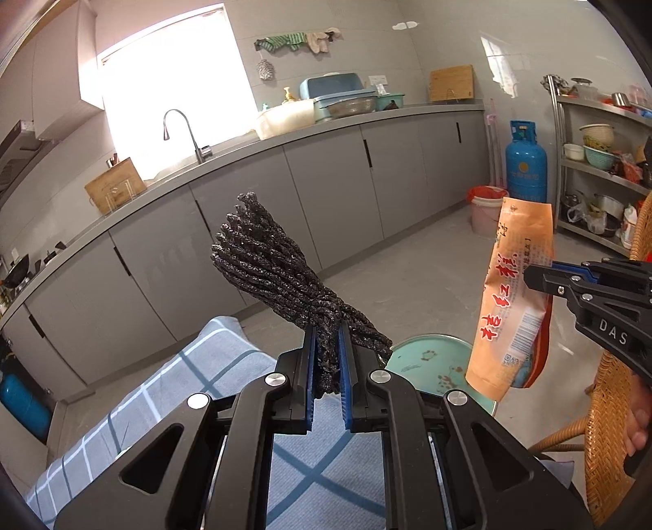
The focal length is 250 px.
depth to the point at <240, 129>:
1341 mm
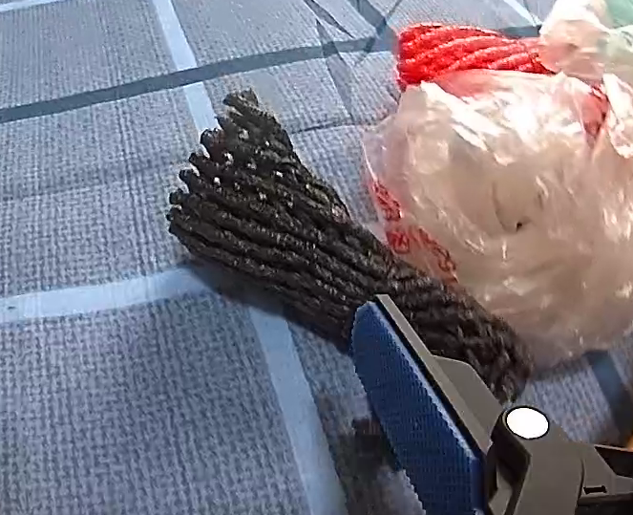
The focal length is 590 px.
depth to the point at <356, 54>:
269 mm
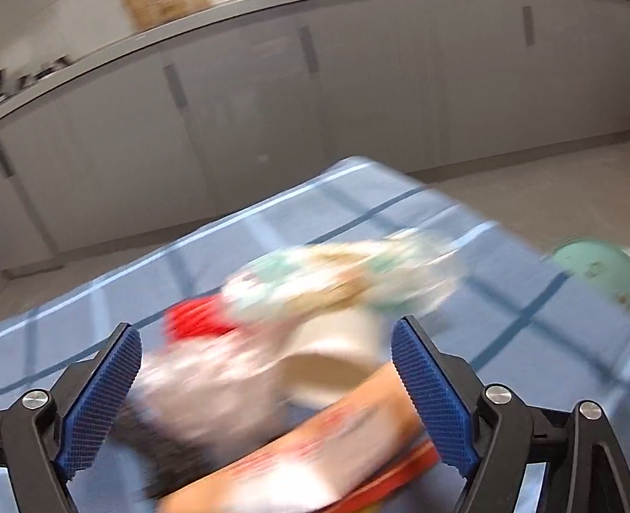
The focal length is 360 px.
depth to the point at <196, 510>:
141 mm
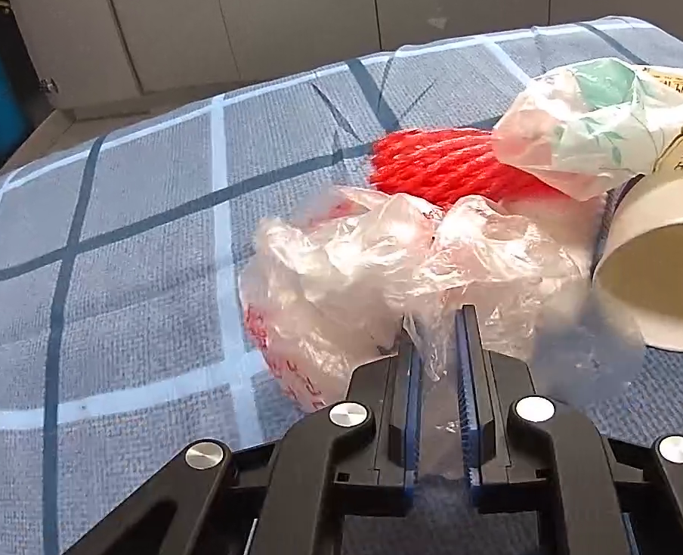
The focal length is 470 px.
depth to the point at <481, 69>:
288 mm
